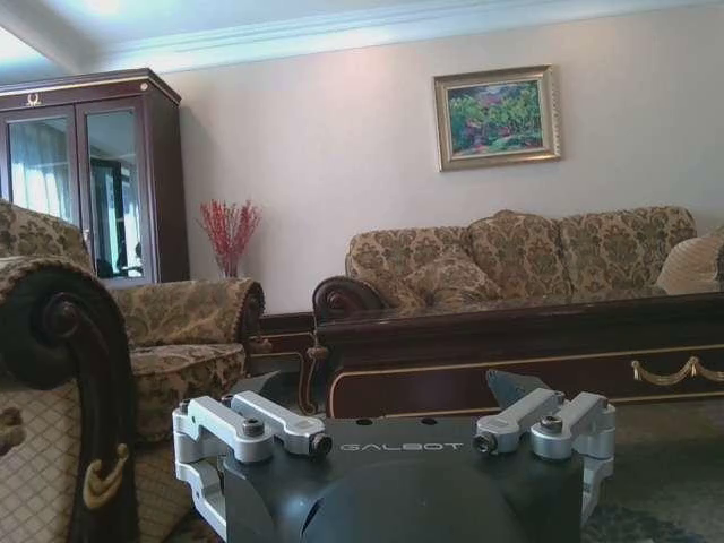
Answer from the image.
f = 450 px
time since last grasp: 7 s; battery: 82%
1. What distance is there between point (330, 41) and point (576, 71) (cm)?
168cm
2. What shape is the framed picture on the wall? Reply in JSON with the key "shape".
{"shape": "rectangular"}
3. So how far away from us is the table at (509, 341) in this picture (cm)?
88cm
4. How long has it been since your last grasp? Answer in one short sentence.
It has been 7 seconds since the last grasp.
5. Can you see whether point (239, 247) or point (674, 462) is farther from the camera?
point (239, 247)
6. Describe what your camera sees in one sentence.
A living room with ornate patterned sofas and armchairs, a dark wood table, a glass-doored cabinet and a framed painting, seen from behind a black and silver gripper.
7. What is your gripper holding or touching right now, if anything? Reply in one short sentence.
The gripper isn't holding or touching anything.
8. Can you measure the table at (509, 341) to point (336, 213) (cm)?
228cm
